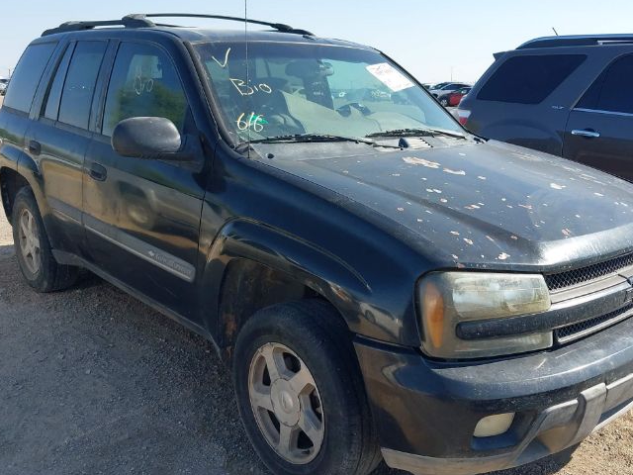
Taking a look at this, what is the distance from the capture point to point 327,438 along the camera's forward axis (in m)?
2.34

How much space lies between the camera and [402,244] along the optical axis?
85.1 inches

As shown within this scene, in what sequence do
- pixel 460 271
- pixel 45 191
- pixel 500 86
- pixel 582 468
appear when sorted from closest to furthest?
pixel 460 271
pixel 582 468
pixel 45 191
pixel 500 86

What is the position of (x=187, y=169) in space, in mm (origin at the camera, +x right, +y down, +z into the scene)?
(-585, -307, 3003)

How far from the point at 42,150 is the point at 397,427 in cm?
321

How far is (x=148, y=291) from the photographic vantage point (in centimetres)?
345

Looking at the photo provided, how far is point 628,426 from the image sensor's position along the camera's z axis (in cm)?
308

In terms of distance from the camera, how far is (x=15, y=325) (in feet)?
14.1

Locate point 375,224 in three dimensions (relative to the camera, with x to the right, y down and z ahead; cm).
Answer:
(20, -5, 226)

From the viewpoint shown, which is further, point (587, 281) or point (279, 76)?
point (279, 76)

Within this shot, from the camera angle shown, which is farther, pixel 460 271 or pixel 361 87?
pixel 361 87

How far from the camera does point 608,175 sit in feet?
11.1

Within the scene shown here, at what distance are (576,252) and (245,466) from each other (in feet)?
5.27

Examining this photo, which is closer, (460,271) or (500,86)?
(460,271)

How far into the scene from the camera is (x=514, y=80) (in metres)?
6.07

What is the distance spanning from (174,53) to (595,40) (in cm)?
408

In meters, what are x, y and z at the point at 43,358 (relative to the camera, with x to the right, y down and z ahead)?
(-1.56, 0.69, 3.81)

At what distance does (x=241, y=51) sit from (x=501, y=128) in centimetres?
331

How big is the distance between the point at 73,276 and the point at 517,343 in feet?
11.6

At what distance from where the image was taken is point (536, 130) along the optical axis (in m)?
5.72

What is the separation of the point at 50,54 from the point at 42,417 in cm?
258

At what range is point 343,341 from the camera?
7.65 ft

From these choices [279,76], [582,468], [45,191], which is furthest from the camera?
[45,191]
